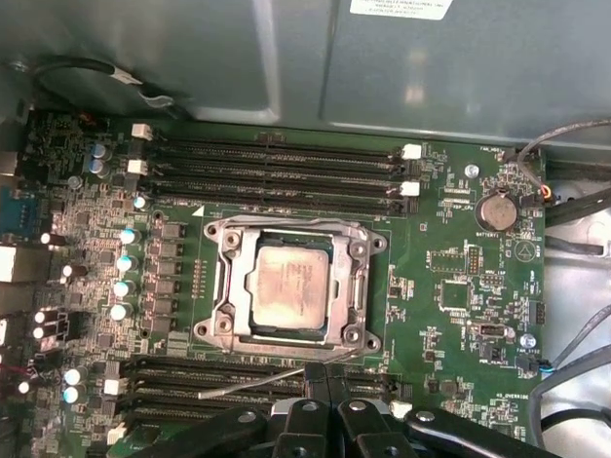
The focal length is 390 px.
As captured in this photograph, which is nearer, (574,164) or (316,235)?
(316,235)

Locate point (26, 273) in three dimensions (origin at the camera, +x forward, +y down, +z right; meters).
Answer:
(0.196, 0.023, -0.144)

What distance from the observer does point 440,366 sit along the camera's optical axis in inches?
8.41

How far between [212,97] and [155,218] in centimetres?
7.5

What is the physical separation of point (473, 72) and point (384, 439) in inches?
5.53

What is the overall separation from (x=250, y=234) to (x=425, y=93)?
0.112 m

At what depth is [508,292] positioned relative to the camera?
0.718 feet

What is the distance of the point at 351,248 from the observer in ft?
0.697

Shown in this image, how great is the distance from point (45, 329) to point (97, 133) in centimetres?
11.3

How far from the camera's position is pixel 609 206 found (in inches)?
9.12

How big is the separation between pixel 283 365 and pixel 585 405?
17.8 centimetres

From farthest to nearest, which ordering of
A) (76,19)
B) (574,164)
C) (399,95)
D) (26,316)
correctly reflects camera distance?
(574,164), (26,316), (399,95), (76,19)

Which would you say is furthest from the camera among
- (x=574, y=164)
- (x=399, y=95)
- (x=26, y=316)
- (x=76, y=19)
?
(x=574, y=164)

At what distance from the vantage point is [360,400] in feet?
0.381

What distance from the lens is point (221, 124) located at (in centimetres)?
22.6

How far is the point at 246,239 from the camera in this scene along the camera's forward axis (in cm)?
21.1

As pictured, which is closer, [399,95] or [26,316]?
[399,95]

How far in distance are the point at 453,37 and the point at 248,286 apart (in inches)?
5.86

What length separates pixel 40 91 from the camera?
0.587 ft

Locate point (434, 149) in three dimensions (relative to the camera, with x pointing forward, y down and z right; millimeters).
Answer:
(226, -46, 75)

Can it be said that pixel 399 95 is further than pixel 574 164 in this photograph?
No

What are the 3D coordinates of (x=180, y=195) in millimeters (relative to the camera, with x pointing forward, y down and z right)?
(217, -19, -70)

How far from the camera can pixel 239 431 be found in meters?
0.096
